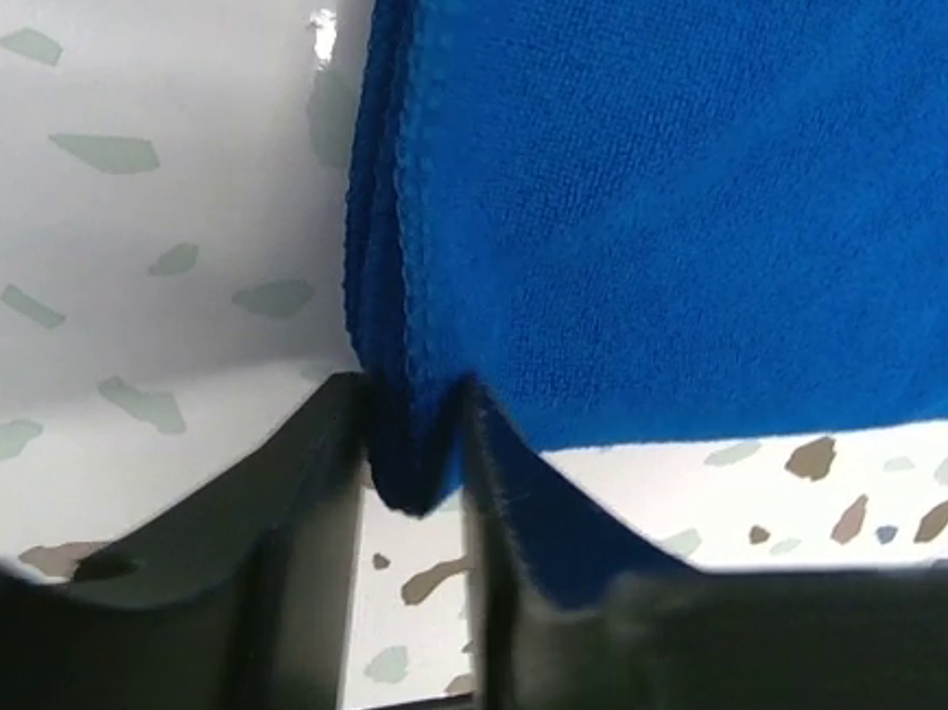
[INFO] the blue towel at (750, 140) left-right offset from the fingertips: Right 6 centimetres
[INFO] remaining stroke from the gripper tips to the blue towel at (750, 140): 4 centimetres
